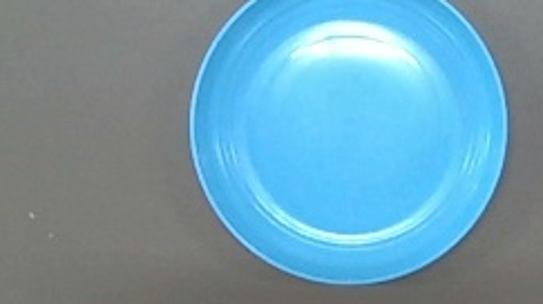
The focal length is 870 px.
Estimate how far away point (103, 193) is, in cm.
57.0
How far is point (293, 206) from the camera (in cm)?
56.0
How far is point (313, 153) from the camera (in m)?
0.56
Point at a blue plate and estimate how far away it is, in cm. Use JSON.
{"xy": [347, 108], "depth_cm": 55.5}
